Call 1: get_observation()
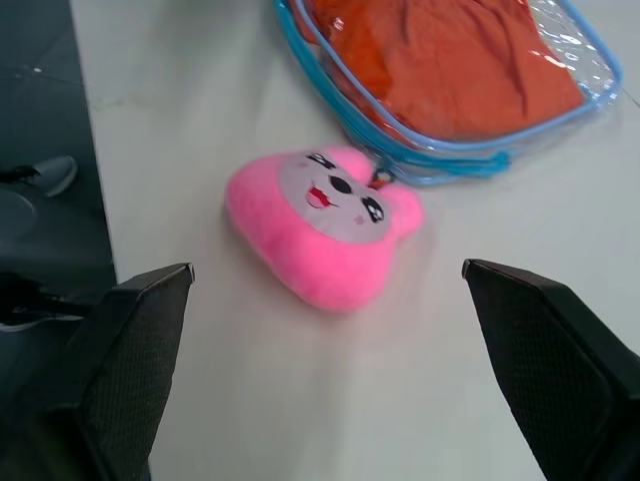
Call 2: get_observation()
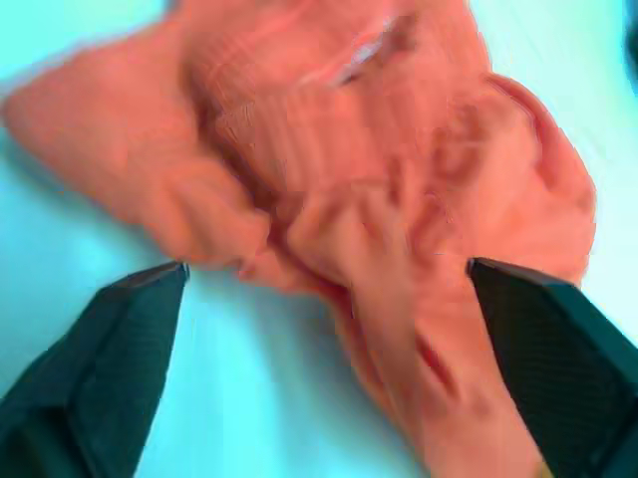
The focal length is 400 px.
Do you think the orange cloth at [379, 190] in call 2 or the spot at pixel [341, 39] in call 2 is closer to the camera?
the orange cloth at [379, 190] in call 2
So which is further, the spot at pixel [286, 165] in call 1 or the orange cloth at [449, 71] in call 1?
the orange cloth at [449, 71] in call 1
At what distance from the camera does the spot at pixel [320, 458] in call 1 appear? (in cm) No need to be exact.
19 centimeters
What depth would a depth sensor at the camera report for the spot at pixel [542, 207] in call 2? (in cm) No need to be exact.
17 centimeters
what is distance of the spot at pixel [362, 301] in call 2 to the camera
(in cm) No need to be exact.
10 centimeters
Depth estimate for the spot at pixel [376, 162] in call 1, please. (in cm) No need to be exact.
24 centimeters
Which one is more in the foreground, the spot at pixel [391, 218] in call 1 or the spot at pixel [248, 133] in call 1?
the spot at pixel [391, 218] in call 1
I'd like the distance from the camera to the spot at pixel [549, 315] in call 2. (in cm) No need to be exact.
7 centimeters
